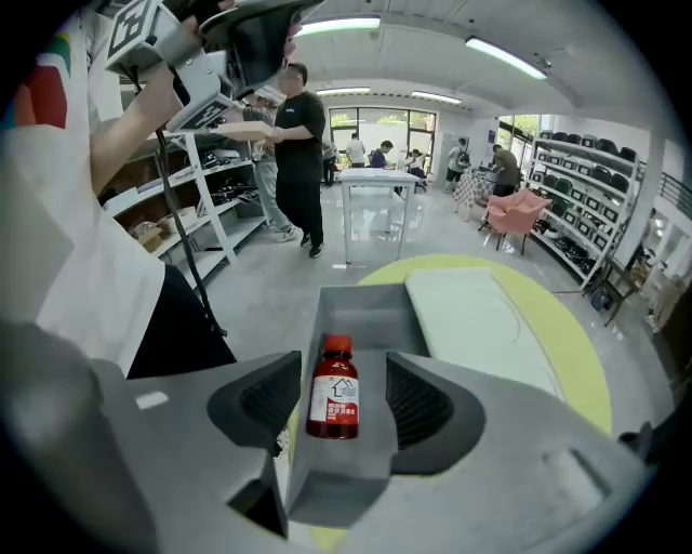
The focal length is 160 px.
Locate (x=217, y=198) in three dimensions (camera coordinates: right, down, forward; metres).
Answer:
(-1.393, -0.836, 1.506)

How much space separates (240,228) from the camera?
2080mm

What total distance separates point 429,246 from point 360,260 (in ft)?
3.114

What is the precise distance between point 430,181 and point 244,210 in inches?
209.39

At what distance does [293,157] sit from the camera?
100.0 centimetres

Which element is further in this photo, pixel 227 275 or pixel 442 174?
pixel 442 174

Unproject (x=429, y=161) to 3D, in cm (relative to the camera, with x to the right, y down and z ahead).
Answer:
(291.9, -365.3, 442.3)

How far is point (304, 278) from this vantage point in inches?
59.04

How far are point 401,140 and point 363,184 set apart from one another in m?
5.178

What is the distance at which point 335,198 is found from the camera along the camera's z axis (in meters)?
3.402

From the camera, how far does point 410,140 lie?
422.9 cm

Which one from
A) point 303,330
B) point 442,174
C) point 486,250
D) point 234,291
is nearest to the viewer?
point 303,330

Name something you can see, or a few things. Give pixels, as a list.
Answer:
- small red bottle (333, 393)
- open grey box (362, 310)
- round yellow-green table (583, 357)

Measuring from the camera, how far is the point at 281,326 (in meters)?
1.124

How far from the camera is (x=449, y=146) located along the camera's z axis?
143.86 inches

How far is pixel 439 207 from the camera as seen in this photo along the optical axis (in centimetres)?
300.4

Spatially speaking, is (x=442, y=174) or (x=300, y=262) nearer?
(x=300, y=262)

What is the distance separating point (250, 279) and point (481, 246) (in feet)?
9.548
